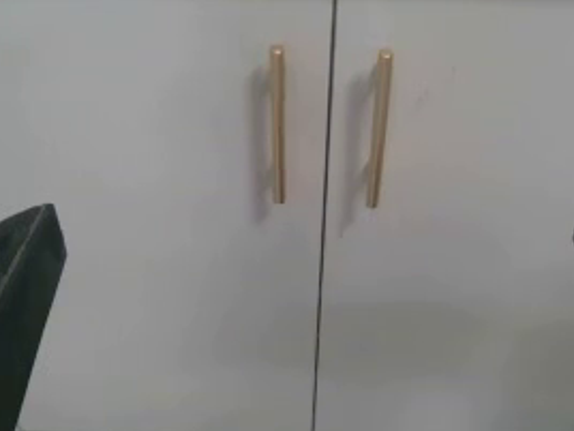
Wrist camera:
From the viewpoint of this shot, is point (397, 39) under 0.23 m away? No.
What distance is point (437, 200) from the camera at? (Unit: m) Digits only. 0.627
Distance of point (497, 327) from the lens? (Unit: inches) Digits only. 29.2
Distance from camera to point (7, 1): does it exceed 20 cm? Yes.
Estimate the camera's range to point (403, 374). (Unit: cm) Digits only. 80.3
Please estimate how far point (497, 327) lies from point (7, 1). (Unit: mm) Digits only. 559
